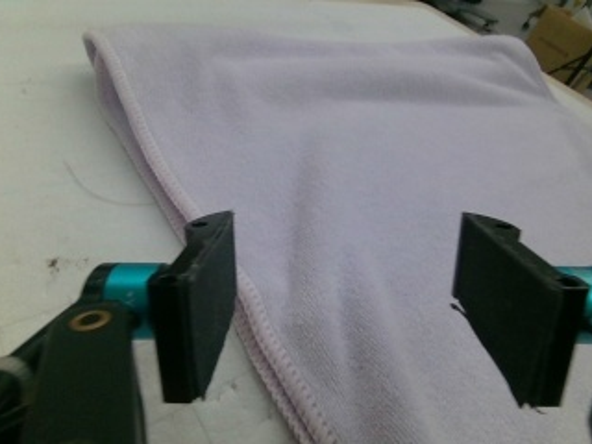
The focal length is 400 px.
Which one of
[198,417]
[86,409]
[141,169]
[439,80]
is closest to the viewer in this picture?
[86,409]

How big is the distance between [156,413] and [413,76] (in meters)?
0.291

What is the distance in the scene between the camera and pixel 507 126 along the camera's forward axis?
1.039 ft

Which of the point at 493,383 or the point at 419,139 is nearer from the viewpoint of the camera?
the point at 493,383

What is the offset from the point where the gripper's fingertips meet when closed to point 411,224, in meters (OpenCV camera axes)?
(0.045, -0.006, 0.088)

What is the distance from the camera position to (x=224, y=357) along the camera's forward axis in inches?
5.15

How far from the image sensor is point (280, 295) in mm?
153

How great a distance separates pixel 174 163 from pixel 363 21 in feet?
1.025

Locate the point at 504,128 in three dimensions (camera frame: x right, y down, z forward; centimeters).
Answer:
(16.5, -7.4, 31.1)

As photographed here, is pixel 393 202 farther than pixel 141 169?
Yes

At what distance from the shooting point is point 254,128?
0.226 meters

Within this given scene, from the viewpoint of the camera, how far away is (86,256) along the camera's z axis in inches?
5.69

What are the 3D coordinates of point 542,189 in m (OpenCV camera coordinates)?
(0.164, -0.021, 0.260)

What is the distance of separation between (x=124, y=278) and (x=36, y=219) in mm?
95

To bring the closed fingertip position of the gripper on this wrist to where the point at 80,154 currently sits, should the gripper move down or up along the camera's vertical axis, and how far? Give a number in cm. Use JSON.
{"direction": "up", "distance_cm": 3.7}

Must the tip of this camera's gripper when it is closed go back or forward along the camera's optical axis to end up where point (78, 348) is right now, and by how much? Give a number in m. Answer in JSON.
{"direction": "back", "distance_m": 0.053}

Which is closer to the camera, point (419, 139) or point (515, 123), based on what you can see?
point (419, 139)

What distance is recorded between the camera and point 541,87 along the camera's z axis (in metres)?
0.385

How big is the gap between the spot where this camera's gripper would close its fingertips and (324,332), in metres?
0.046

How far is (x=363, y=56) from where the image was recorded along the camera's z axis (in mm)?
305

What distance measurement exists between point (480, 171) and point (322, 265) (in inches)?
5.82

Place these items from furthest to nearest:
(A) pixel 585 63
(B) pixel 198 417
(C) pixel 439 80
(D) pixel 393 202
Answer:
(A) pixel 585 63, (C) pixel 439 80, (D) pixel 393 202, (B) pixel 198 417

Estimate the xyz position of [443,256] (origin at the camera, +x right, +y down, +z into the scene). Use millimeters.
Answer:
(70, 16, 190)

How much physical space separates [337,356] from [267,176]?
0.096 metres

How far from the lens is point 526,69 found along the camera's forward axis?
0.375 meters

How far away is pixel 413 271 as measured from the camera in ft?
0.586

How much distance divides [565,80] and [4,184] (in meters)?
2.915
